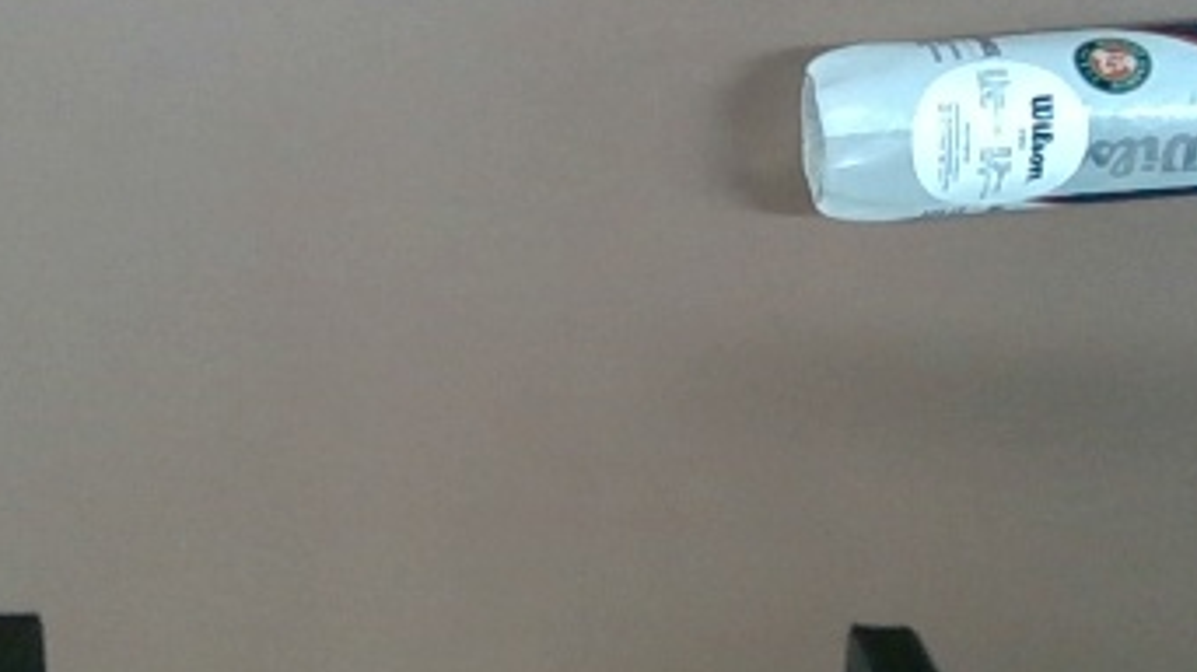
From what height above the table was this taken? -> Approx. 24.5 inches
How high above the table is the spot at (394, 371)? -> Approx. 0.0 inches
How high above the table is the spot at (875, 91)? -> Approx. 2.5 inches
